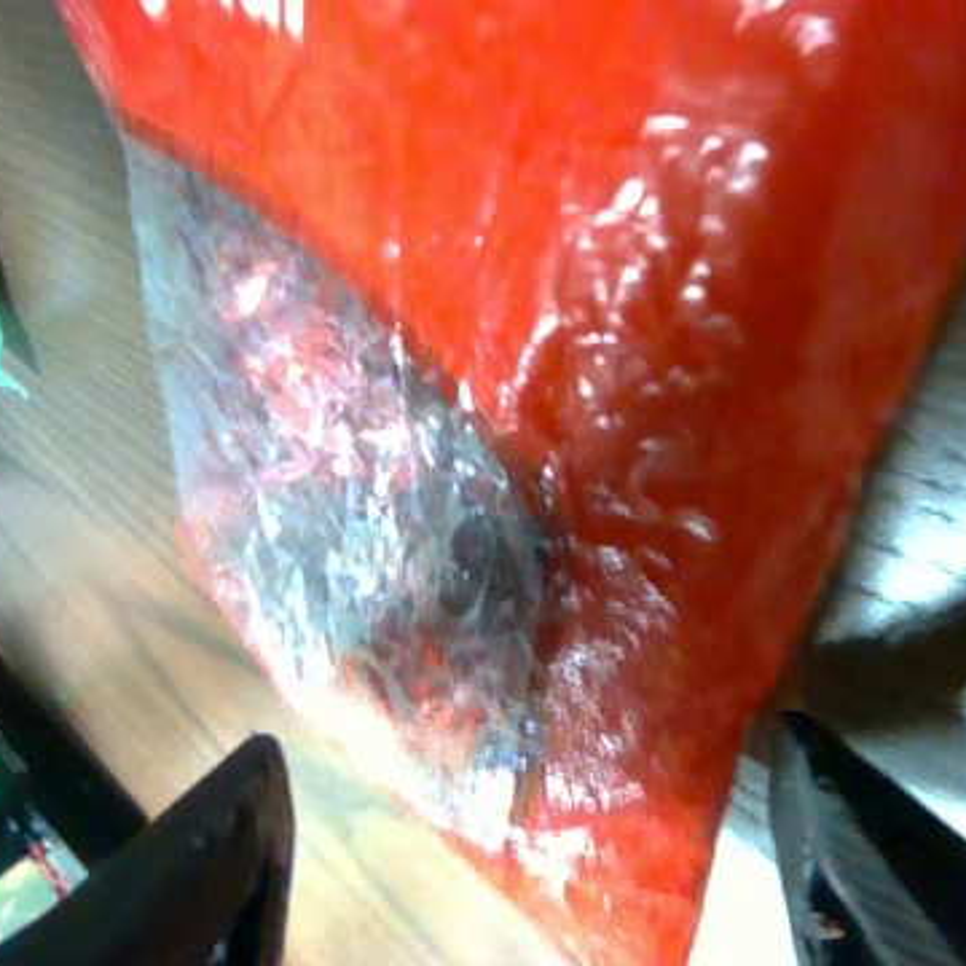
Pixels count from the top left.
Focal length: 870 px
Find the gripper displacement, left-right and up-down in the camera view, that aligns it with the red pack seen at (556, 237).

Shift it 0.4 cm to the right and 5.9 cm up.

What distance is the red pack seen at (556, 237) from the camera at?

It's about 7.5 cm away.

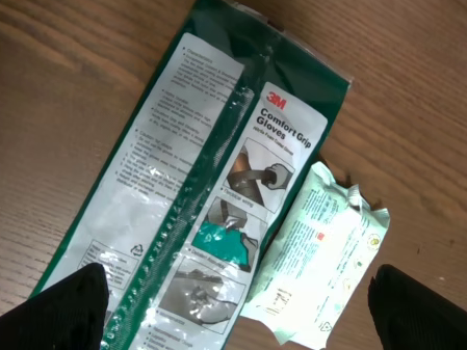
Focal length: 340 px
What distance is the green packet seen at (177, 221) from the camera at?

It's about 23.7 cm away.

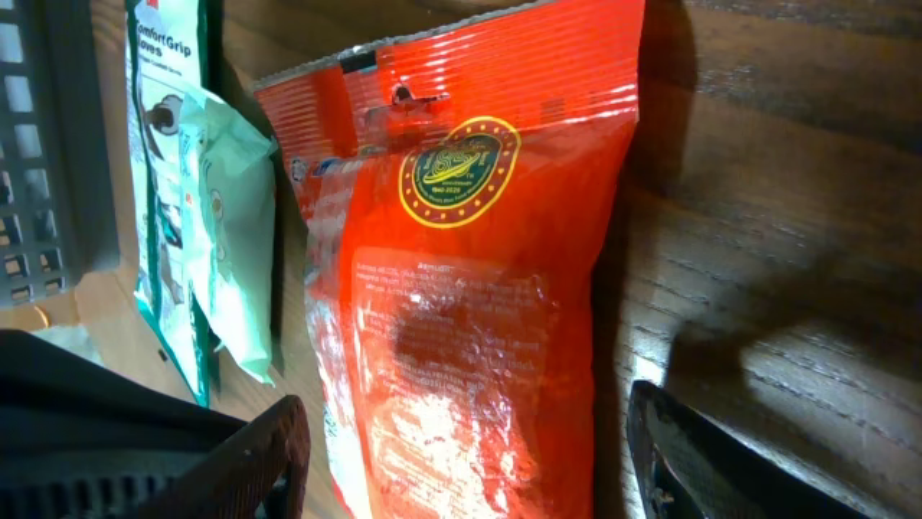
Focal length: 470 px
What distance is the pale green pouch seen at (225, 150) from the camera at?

It's about 18.6 cm away.

